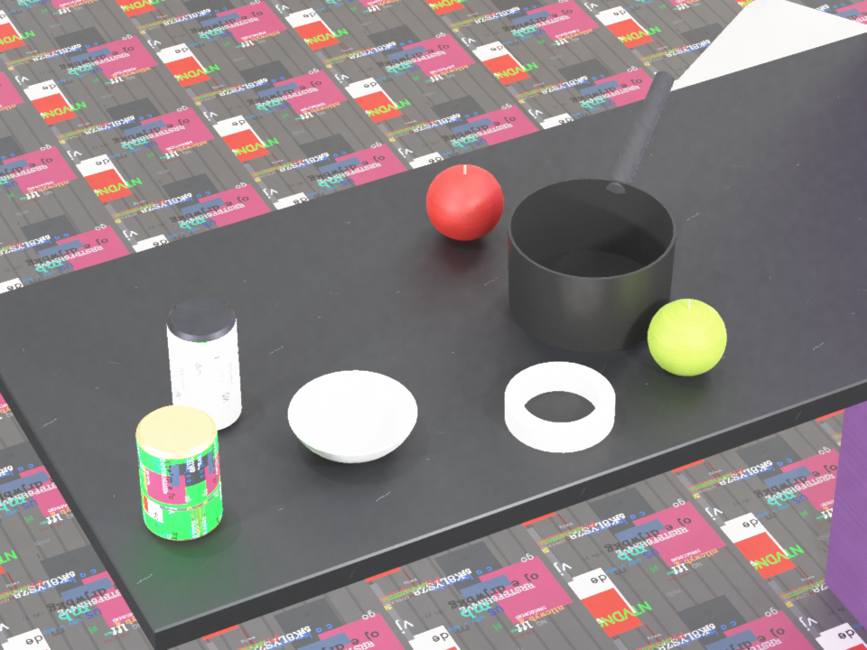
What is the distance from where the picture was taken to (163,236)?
452.2cm

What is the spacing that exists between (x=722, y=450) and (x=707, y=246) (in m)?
0.295

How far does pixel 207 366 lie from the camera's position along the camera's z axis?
2705mm

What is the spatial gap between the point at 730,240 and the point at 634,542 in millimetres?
1053

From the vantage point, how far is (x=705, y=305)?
2.805 meters

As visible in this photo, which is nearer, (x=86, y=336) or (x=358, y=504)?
(x=358, y=504)

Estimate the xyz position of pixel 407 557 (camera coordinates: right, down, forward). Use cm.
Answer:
(-2.4, 21.7, 265.4)

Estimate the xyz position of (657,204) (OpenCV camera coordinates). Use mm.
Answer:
(229, -123, 2894)

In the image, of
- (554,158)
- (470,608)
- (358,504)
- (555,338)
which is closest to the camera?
(358,504)

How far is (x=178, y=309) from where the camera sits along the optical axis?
2.716 metres

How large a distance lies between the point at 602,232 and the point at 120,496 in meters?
0.603

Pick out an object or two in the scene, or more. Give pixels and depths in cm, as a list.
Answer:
- can (205, 358): 269.8 cm

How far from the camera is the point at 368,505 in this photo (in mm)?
2681

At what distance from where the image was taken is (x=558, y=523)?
4.003 meters

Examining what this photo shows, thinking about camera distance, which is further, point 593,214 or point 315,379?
point 593,214

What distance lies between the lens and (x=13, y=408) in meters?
2.815

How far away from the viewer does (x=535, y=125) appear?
4753mm

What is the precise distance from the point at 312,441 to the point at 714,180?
0.606m
